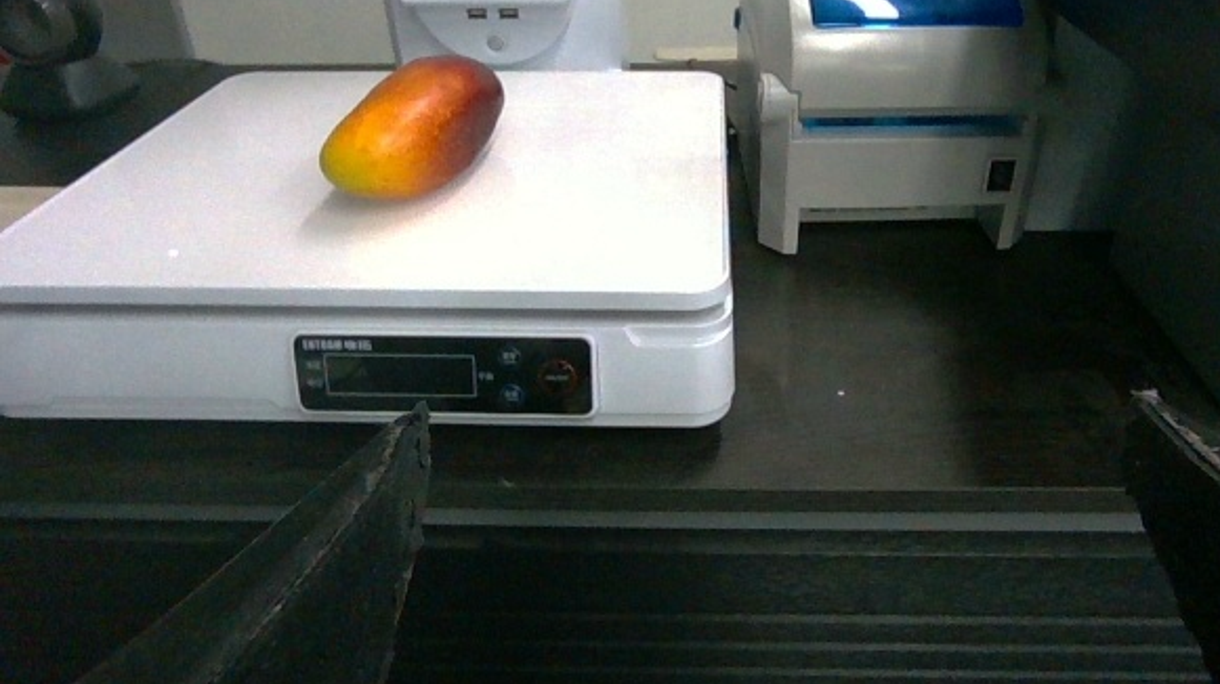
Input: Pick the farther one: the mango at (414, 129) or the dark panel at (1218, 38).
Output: mango
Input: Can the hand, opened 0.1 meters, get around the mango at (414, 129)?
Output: Yes.
